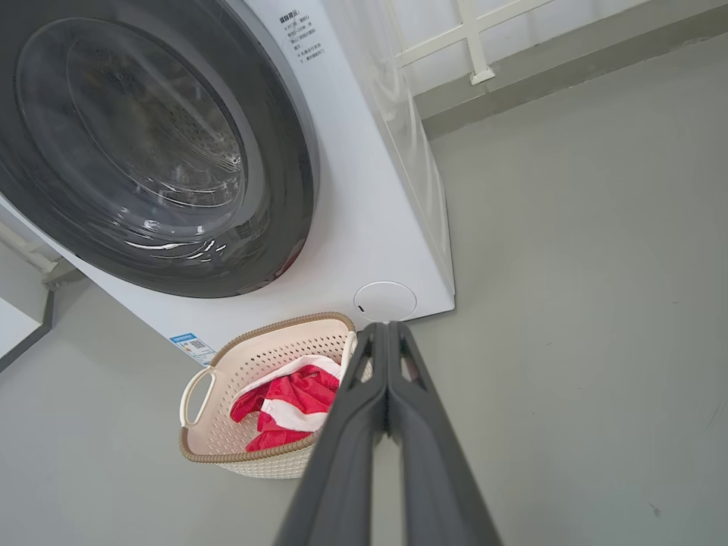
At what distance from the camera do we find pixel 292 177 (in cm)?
47.8

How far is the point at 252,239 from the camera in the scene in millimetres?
563

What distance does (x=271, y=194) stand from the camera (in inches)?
19.95

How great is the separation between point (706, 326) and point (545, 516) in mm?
332

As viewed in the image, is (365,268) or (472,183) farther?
(472,183)

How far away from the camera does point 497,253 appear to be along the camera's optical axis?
753 mm

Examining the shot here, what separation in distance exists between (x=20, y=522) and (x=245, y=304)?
2.714ft

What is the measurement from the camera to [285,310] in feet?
2.31

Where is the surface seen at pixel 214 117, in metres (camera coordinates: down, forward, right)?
(-0.195, 0.490, -0.189)

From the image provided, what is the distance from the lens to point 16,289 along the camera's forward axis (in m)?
1.63

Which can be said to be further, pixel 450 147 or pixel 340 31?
pixel 450 147

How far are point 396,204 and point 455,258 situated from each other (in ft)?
1.03

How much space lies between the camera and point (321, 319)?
2.100ft

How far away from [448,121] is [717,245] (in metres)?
0.84

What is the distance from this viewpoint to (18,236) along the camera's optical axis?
1757 millimetres

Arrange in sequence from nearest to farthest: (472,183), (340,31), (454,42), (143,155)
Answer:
1. (340,31)
2. (143,155)
3. (472,183)
4. (454,42)

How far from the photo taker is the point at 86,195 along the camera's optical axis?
0.58 m

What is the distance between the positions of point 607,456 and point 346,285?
438 mm

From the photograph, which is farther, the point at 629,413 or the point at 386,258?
the point at 386,258

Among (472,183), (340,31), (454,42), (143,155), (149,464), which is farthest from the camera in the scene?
(454,42)

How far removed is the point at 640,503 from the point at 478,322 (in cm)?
33.8

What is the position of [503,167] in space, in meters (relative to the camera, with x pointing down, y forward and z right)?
(-0.269, 0.968, 0.357)

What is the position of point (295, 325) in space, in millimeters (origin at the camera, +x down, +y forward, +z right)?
(94, 663, -124)
